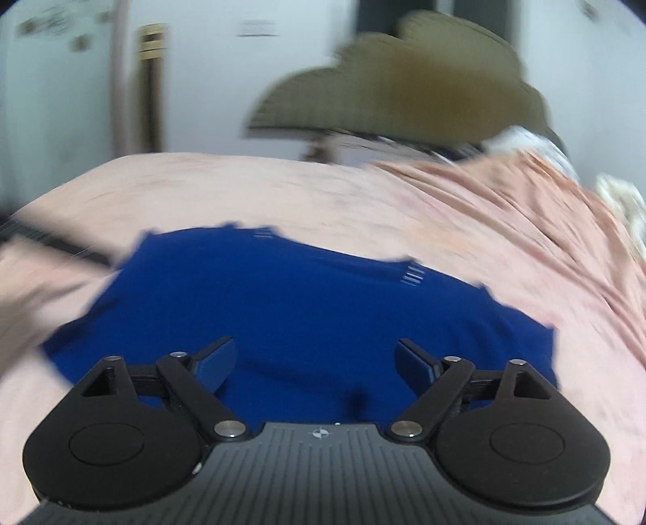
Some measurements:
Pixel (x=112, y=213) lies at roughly 15.6 inches from the camera.
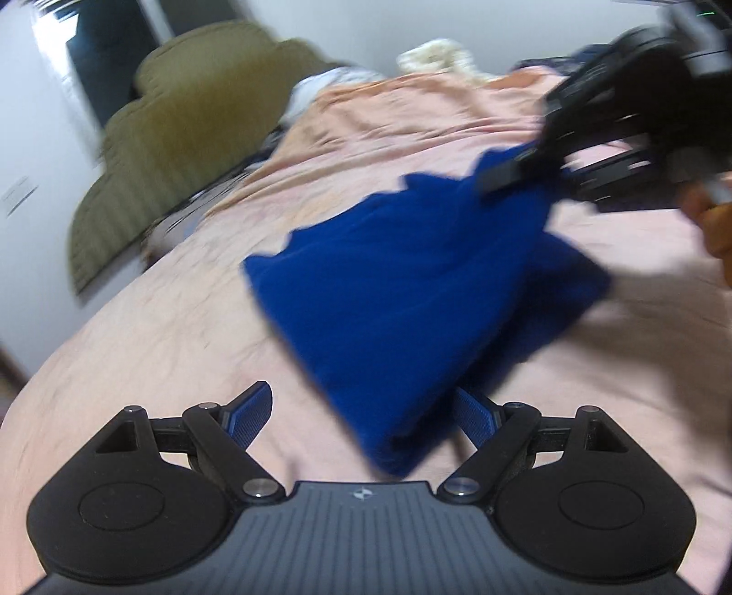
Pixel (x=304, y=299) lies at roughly 10.1 inches from the camera.
